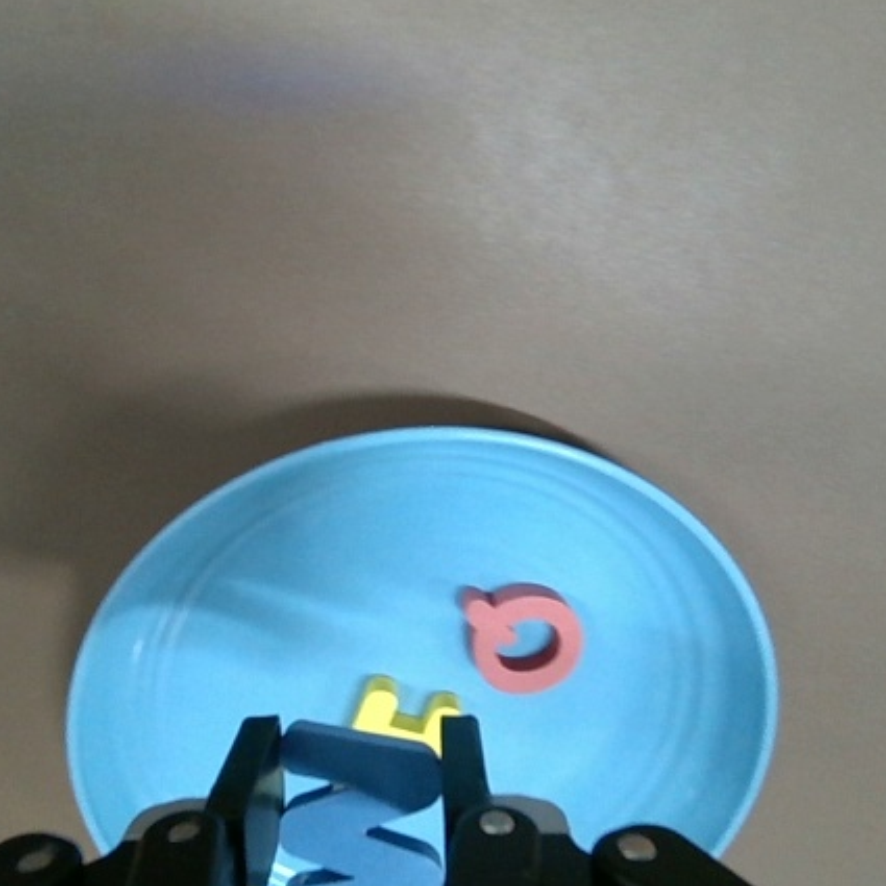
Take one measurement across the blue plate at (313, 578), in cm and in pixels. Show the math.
Actual span ≈ 17.9 cm
Edges: (89, 637), (770, 642)
Apparent span = √((770 − 89)² + (642 − 637)²) = 681 px
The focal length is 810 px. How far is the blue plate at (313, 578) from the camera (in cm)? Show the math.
Distance from the camera = focal length × actual span / apparent span = 810 × 17.9 / 681 = 21.3 cm
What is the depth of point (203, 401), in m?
0.209
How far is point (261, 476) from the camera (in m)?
0.191
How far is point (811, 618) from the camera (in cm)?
24.6
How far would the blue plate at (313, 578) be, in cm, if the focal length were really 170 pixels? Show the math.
Distance from the camera = focal length × actual span / apparent span = 170 × 17.9 / 681 = 4.5 cm
